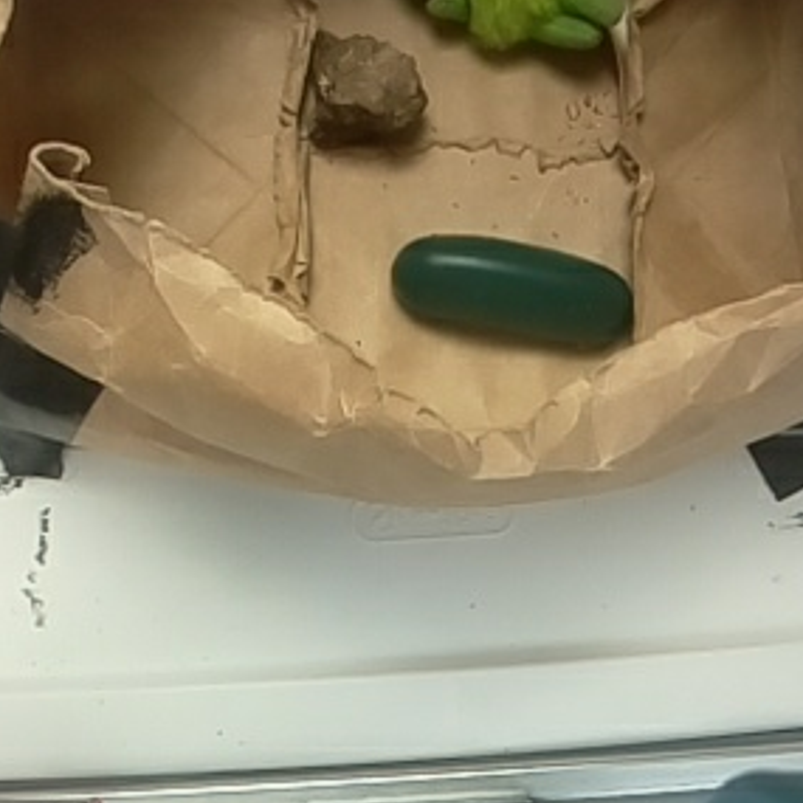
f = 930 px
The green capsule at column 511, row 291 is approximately 3.0 cm in width.
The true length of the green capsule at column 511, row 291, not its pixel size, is 7.3 cm.
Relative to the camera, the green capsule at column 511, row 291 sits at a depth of 27.3 cm.
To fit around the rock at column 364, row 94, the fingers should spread 3.5 cm.
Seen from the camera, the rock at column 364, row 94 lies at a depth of 28.1 cm.
